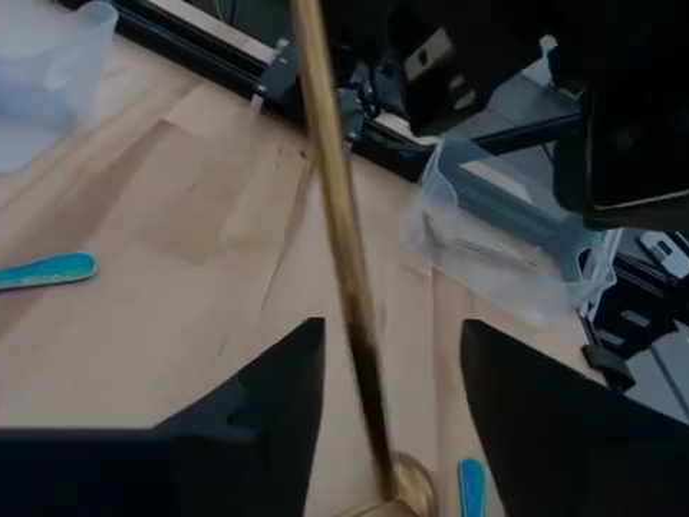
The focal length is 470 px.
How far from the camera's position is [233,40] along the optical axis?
0.60 metres

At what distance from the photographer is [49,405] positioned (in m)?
0.21

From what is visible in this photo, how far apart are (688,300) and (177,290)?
0.66 meters

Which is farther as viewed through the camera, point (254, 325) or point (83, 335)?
point (254, 325)

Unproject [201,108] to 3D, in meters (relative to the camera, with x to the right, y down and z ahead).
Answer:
(-0.139, -0.147, 0.458)

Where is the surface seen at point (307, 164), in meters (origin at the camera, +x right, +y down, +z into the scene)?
(-0.037, -0.096, 0.475)

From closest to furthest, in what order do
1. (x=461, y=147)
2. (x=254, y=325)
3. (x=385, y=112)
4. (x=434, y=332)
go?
1. (x=254, y=325)
2. (x=434, y=332)
3. (x=461, y=147)
4. (x=385, y=112)

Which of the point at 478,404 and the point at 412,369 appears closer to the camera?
the point at 478,404

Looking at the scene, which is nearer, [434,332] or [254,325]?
[254,325]

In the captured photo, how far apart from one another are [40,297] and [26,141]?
11.6 cm

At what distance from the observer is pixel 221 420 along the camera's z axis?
61 millimetres

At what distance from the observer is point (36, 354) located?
0.23 metres

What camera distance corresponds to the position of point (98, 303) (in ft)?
0.85

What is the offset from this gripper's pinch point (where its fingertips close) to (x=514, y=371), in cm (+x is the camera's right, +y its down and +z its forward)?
(1.5, -0.1, -3.3)

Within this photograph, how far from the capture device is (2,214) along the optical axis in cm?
27.2

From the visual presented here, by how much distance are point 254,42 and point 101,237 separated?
0.44 meters

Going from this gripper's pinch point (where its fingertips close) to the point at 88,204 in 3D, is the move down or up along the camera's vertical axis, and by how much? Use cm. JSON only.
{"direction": "up", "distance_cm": 5.5}

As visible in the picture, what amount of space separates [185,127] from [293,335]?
38.0 cm

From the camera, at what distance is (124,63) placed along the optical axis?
45.3cm

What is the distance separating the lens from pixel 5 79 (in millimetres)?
249

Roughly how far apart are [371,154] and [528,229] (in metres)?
0.22

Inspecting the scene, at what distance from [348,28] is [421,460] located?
390mm

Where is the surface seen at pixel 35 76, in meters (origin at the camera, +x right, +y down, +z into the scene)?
(-0.177, -0.104, 0.270)

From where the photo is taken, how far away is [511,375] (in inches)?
3.03

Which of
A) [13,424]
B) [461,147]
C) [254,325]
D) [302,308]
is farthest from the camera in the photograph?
[461,147]

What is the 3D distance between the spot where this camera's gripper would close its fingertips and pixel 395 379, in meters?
0.22

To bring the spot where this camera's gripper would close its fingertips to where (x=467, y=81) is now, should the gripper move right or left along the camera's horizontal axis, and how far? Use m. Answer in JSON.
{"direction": "right", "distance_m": 0.027}
